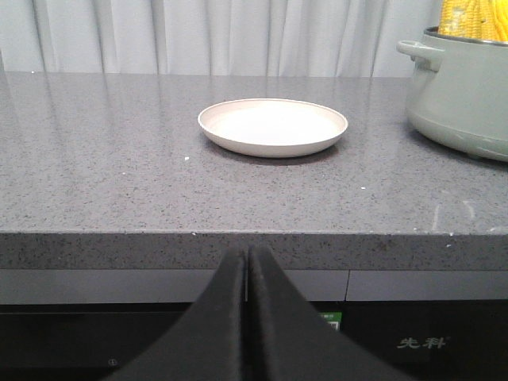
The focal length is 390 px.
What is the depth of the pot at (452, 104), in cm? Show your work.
Physical span ≈ 12.6 cm
Edges: (452, 36), (452, 148)
Span in pixels = 148 − 36 = 112 px
Depth = focal length × physical span / span in pixels = 390 × 12.6 / 112 = 43.9 cm
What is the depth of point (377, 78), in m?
0.897
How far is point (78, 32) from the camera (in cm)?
86.6
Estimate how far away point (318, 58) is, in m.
0.903
